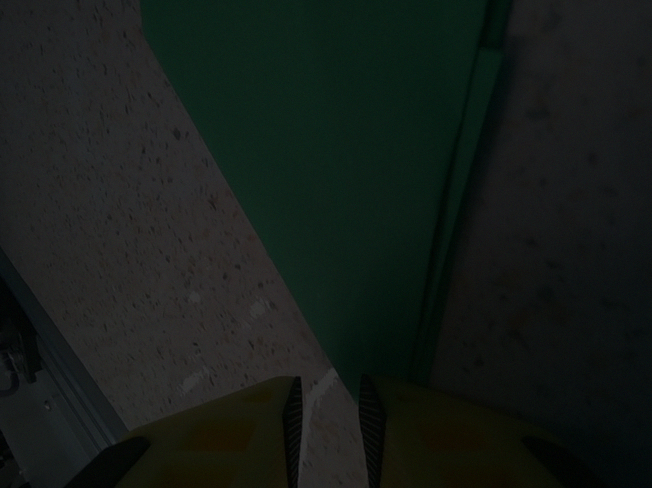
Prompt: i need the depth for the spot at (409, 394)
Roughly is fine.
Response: 0.08 meters

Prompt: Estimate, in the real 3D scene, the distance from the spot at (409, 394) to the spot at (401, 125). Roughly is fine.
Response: 0.05 meters

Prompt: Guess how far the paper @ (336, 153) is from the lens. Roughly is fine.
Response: 0.08 meters

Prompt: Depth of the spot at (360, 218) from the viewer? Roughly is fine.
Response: 0.08 meters

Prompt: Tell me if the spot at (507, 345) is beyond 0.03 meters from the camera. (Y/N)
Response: Y

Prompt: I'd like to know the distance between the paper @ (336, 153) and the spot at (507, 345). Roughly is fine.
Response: 0.05 meters

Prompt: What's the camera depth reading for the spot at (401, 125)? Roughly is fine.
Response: 0.07 meters

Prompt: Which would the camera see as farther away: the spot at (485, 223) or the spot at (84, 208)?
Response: the spot at (84, 208)

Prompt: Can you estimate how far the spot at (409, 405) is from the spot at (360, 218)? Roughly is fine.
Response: 0.04 meters

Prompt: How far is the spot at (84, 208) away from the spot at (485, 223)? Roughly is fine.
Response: 0.18 meters

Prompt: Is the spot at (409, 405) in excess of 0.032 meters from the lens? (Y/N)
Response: Y

